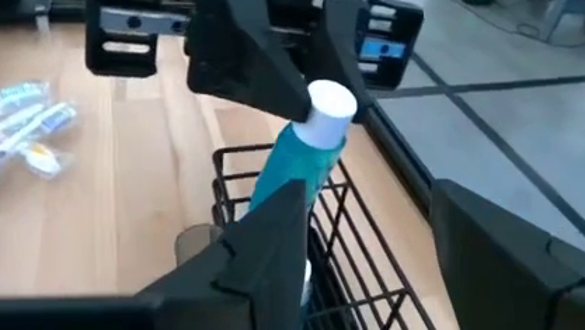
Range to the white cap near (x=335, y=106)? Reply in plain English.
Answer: Around 18.4 centimetres.
